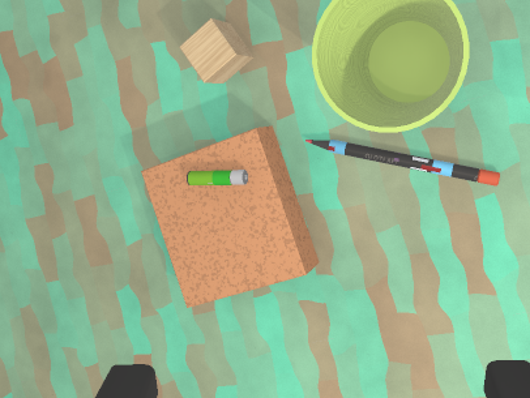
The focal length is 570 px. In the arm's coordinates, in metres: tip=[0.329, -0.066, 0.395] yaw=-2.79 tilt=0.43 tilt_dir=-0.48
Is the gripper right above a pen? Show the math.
Pen: at (409, 161)
Where the gripper would land: (445, 178)
Offset right in the picture ~ -0.025 m
Offset up in the picture ~ 0.013 m
Picture right, in the arm's axes = (cos(yaw), sin(yaw)) = (cos(-2.79), sin(-2.79)) = (-0.939, -0.344)
Picture up, in the arm's axes = (-sin(yaw), cos(yaw)) = (0.344, -0.939)
Move = offset right * picture right + offset up * picture up = -0.025 * (-0.939, -0.344) + 0.013 * (0.344, -0.939) = (0.028, -0.004) m
New position = tip + move = (0.329, -0.066) + (0.028, -0.004) = (0.357, -0.070) m
Length of the move = sqrt(0.028**2 + (-0.004)**2) = 0.028 m
Lined up (within 0.02 m)? 0.028 >= 0.02, so no
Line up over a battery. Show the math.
Battery: at (217, 178)
Where the gripper would land: (445, 178)
Offset right in the picture ~ -0.155 m
Offset up in the picture ~ 0.001 m
Picture right, in the arm's axes = (cos(yaw), sin(yaw)) = (cos(-2.79), sin(-2.79)) = (-0.939, -0.344)
Picture up, in the arm's axes = (-sin(yaw), cos(yaw)) = (0.344, -0.939)
Move = offset right * picture right + offset up * picture up = -0.155 * (-0.939, -0.344) + 0.001 * (0.344, -0.939) = (0.146, 0.052) m
New position = tip + move = (0.329, -0.066) + (0.146, 0.052) = (0.475, -0.014) m
Length of the move = sqrt(0.146**2 + 0.052**2) = 0.155 m
Lined up before the move (within 0.02 m)? 0.155 >= 0.02, so no
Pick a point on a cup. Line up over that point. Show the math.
Cup: at (390, 52)
Where the gripper would land: (445, 178)
Offset right in the picture ~ -0.038 m
Offset up in the picture ~ 0.088 m
Picture right, in the arm's axes = (cos(yaw), sin(yaw)) = (cos(-2.79), sin(-2.79)) = (-0.939, -0.344)
Picture up, in the arm's axes = (-sin(yaw), cos(yaw)) = (0.344, -0.939)
Move = offset right * picture right + offset up * picture up = -0.038 * (-0.939, -0.344) + 0.088 * (0.344, -0.939) = (0.066, -0.070) m
New position = tip + move = (0.329, -0.066) + (0.066, -0.070) = (0.395, -0.136) m
Length of the move = sqrt(0.066**2 + (-0.070)**2) = 0.096 m
Lined up before the move (within 0.02 m)? 0.096 >= 0.02, so no
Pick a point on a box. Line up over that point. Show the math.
Box: at (231, 219)
Where the gripper would land: (445, 178)
Offset right in the picture ~ -0.149 m
Offset up in the picture ~ -0.029 m
Picture right, in the arm's axes = (cos(yaw), sin(yaw)) = (cos(-2.79), sin(-2.79)) = (-0.939, -0.344)
Picture up, in the arm's axes = (-sin(yaw), cos(yaw)) = (0.344, -0.939)
Move = offset right * picture right + offset up * picture up = -0.149 * (-0.939, -0.344) + (-0.029) * (0.344, -0.939) = (0.130, 0.078) m
New position = tip + move = (0.329, -0.066) + (0.130, 0.078) = (0.459, 0.012) m
Length of the move = sqrt(0.130**2 + 0.078**2) = 0.152 m
Lined up before the move (within 0.02 m)? 0.152 >= 0.02, so no
